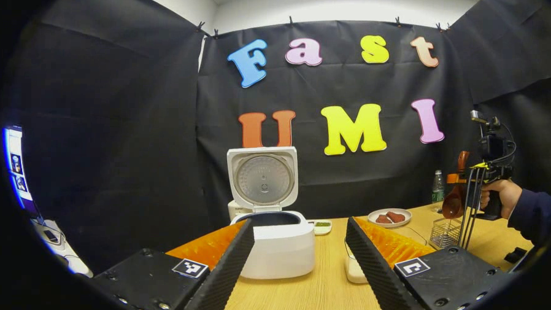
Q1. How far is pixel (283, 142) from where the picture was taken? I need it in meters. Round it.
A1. 1.00 meters

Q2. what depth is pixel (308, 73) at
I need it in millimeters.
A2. 976 millimeters

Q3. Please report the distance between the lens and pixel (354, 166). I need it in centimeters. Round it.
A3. 91 centimeters

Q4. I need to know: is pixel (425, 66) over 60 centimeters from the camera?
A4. yes

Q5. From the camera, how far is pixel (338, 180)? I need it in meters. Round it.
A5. 0.93 meters

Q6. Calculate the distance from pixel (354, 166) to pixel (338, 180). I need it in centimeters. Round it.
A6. 12 centimeters

